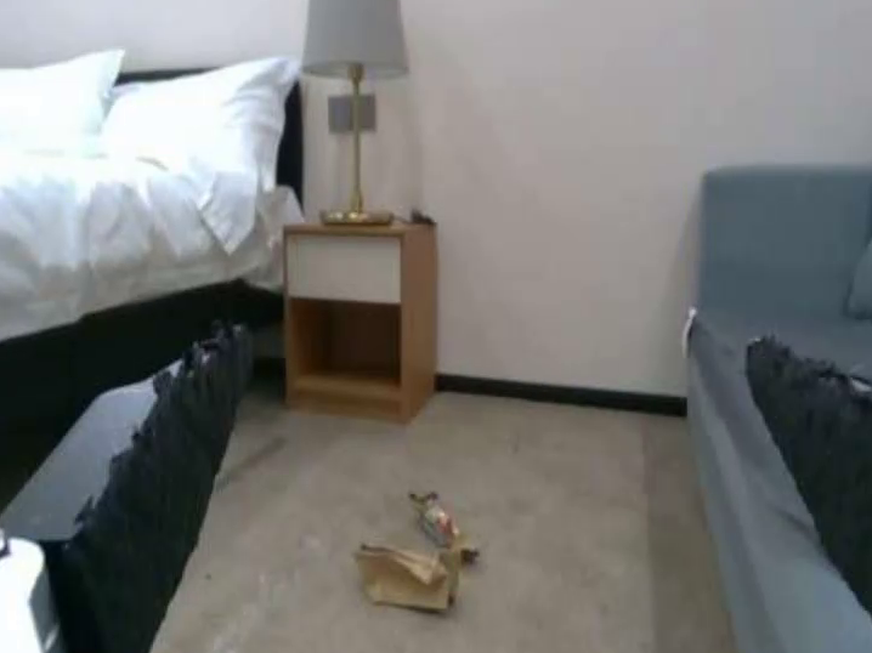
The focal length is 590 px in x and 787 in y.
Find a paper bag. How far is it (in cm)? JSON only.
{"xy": [402, 577], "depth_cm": 101.1}
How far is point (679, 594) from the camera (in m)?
1.065
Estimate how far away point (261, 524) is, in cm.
124.0
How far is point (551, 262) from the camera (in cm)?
192.8
